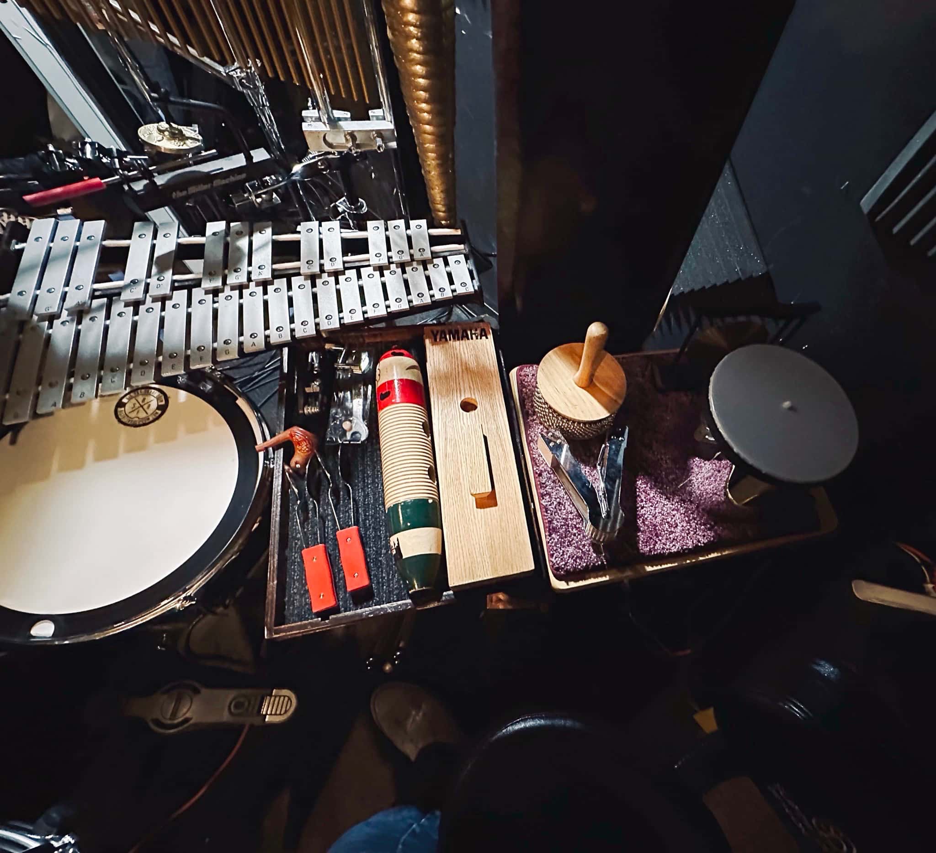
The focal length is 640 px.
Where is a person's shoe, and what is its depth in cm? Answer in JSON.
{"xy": [412, 717], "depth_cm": 114.0}
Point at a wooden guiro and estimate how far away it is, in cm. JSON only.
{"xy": [408, 471], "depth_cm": 86.1}
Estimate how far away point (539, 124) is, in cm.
68.4
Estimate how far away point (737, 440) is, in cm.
71.3
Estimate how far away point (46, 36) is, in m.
1.189
